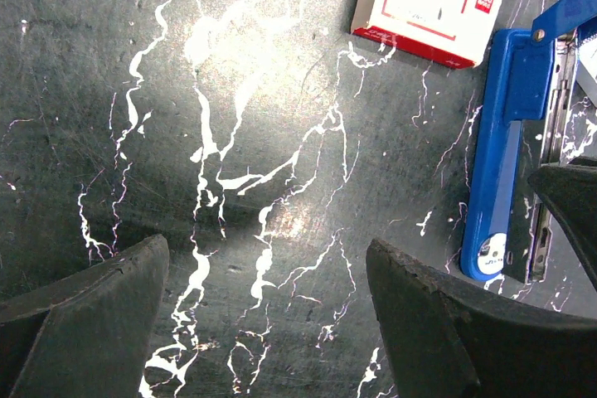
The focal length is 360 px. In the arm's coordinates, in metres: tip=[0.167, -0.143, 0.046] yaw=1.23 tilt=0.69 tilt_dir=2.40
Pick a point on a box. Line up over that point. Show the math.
Box: at (439, 29)
Going straight down, the gripper lands at: (245, 221)
Error right in the picture ≈ 0.089 m
Error up in the picture ≈ 0.092 m
Picture right, in the arm's axes = (cos(yaw), sin(yaw)) = (cos(1.23), sin(1.23)) = (0.334, 0.942)
Picture up, in the arm's axes = (-sin(yaw), cos(yaw)) = (-0.942, 0.334)
Move = error right × picture right + error up × picture up = 0.089 × (0.334, 0.942) + 0.092 × (-0.942, 0.334) = (-0.057, 0.115) m
Goal = tip + move = (0.167, -0.143) + (-0.057, 0.115) = (0.110, -0.028) m
Distance to move = √((-0.057)² + 0.115²) = 0.128 m
Lined up before moving (within 0.02 m)? 0.128 ≥ 0.02, so no
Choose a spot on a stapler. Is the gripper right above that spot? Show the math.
Stapler: at (530, 82)
Going straight down, the gripper lands at: (245, 221)
Error right in the picture ≈ 0.146 m
Error up in the picture ≈ 0.070 m
Picture right, in the arm's axes = (cos(yaw), sin(yaw)) = (cos(1.23), sin(1.23)) = (0.334, 0.942)
Picture up, in the arm's axes = (-sin(yaw), cos(yaw)) = (-0.942, 0.334)
Move = error right × picture right + error up × picture up = 0.146 × (0.334, 0.942) + 0.070 × (-0.942, 0.334) = (-0.017, 0.161) m
Goal = tip + move = (0.167, -0.143) + (-0.017, 0.161) = (0.150, 0.018) m
Distance to move = √((-0.017)² + 0.161²) = 0.162 m
Lined up (within 0.02 m)? 0.162 ≥ 0.02, so no
